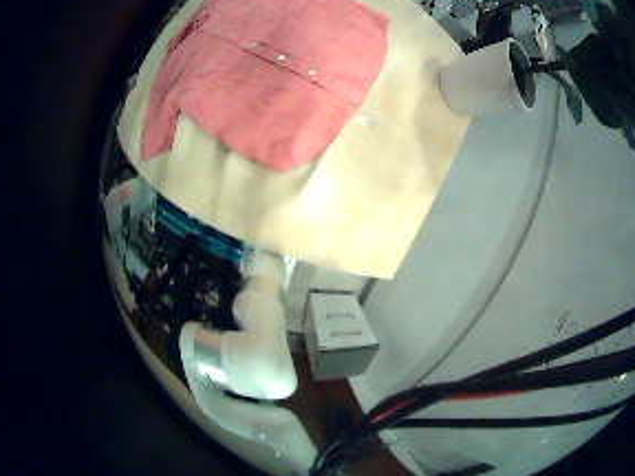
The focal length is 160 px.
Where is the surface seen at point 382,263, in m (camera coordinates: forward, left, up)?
(0.449, -0.175, -0.077)

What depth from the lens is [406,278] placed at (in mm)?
971

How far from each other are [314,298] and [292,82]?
51.65 inches

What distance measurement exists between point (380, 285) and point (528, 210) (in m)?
1.103

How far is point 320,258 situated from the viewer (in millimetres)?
424

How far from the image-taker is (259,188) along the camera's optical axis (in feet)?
1.131

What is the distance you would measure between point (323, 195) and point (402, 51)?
397 mm

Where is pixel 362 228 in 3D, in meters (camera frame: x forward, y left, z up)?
(0.394, -0.106, 0.022)

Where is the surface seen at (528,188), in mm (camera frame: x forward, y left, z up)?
(280, -855, 164)

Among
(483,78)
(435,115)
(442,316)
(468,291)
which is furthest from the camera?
(442,316)

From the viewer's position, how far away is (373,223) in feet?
1.283

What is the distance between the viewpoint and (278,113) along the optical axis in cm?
28.0

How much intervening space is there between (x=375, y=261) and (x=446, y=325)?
0.629 meters

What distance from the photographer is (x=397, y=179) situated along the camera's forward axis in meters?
0.342

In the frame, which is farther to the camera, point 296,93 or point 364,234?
point 364,234

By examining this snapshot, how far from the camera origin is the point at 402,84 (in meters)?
0.237

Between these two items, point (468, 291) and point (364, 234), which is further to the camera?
point (468, 291)

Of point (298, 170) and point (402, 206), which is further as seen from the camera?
point (402, 206)

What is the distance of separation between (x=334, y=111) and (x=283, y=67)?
145mm

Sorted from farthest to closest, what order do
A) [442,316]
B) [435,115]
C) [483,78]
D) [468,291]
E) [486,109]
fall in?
1. [442,316]
2. [468,291]
3. [435,115]
4. [486,109]
5. [483,78]

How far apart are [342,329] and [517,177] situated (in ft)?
4.482

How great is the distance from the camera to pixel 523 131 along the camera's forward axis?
0.795 feet

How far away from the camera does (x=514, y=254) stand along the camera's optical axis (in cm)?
35.2
